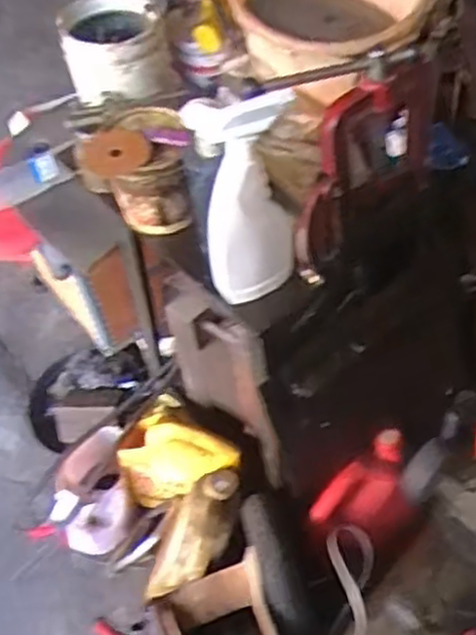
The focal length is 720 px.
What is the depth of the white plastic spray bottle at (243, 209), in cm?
82.6
